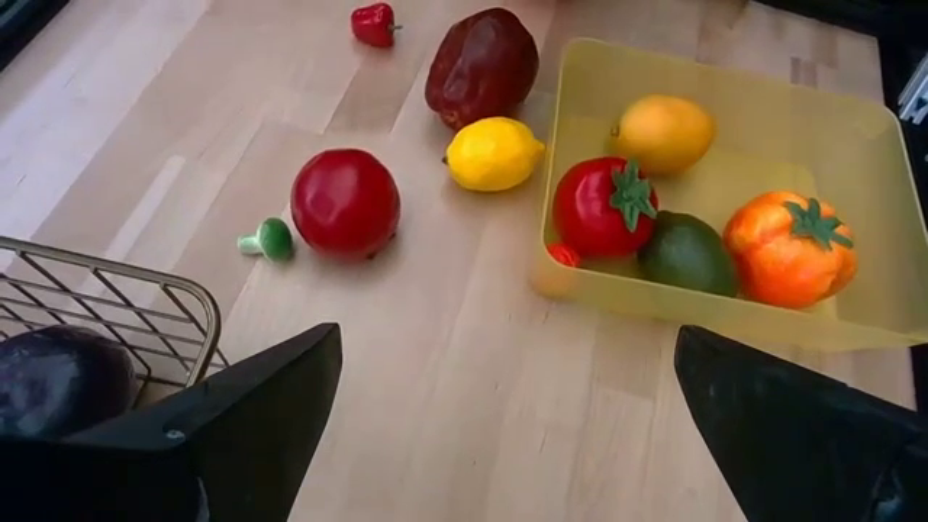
**Copying the photo's arrangement of the lemon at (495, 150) and the tomato at (345, 195) onto a shelf, which side would the lemon occupy, left or right?**
Right.

**Which of the lemon or the purple eggplant could the wrist camera touch with a longer straight move?**
The lemon.

**From the camera's view, which side of the tomato at (345, 195) should I push, left or right, to slide it away from the lemon?**
Right.

**Which vertical edge of the picture, left or right, is furthest from the purple eggplant?**
Right.

**If the arm picks up objects in order from the left of the image to the right, which does it grab first, the orange pumpkin or the purple eggplant?**
The purple eggplant.

**Suppose a radar at the camera lens pinged once. Would the echo off the purple eggplant arrive after the echo off the lemon?**
No.

